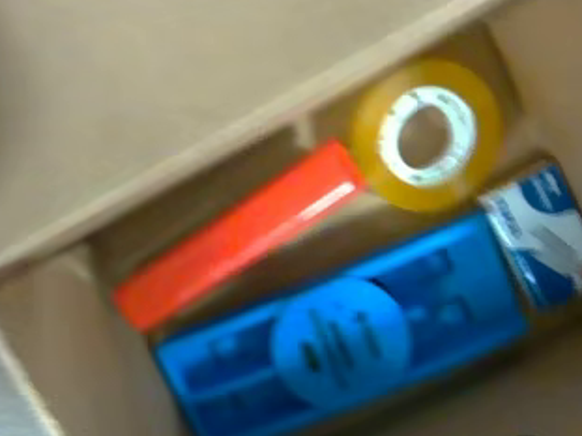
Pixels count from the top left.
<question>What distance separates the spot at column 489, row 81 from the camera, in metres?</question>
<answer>0.244 metres</answer>
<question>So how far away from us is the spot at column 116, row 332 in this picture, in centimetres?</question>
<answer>23.0 centimetres</answer>
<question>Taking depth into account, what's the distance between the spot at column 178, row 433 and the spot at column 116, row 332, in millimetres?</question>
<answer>48 millimetres</answer>
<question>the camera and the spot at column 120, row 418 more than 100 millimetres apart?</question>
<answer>yes</answer>
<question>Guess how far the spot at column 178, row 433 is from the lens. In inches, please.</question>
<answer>9.4 inches</answer>
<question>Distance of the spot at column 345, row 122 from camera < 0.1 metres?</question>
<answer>no</answer>
